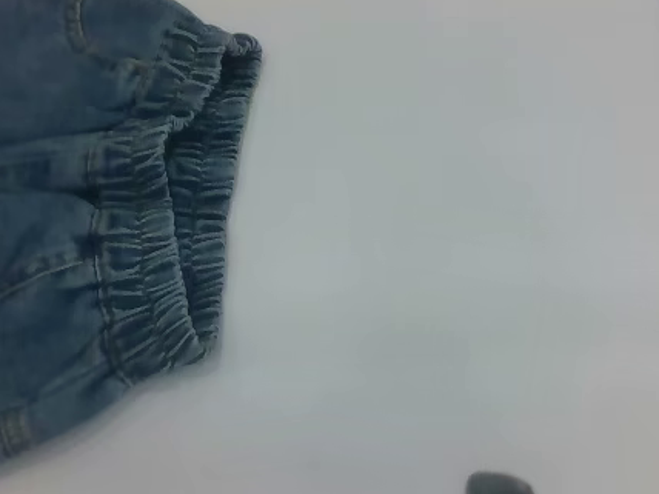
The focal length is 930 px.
Determine the physical width of the waistband. No need to be exact.
Roughly 7 centimetres.
Report the depth value at the waistband. No need to be exact.
That's 50 centimetres.
